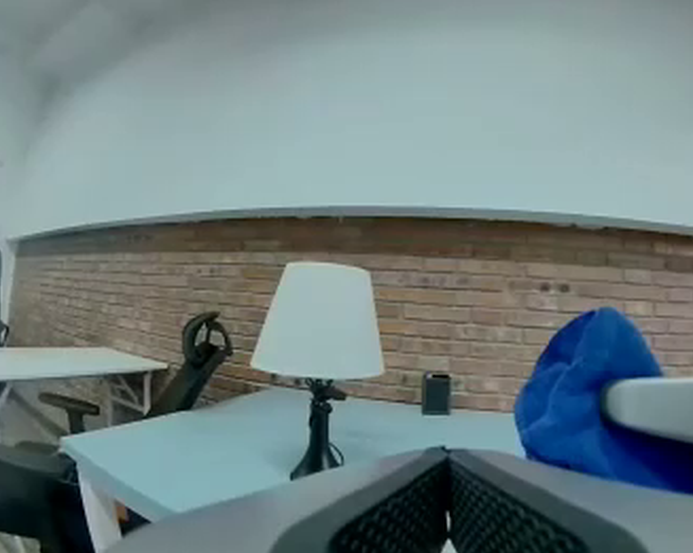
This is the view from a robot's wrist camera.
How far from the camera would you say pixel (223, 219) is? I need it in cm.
154.5

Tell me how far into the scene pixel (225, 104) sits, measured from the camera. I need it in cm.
150.7

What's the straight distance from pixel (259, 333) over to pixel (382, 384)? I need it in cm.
56.2

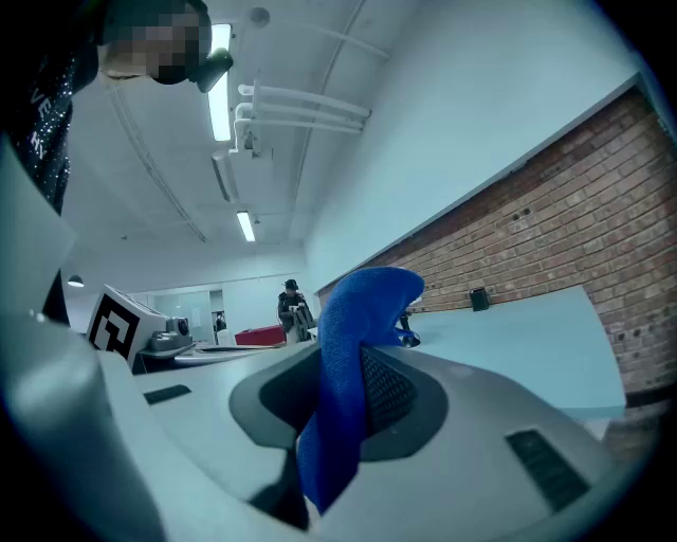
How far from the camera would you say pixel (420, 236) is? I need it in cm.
127.0

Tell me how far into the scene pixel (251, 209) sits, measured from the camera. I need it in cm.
303.4

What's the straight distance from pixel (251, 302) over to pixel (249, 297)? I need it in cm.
13.1

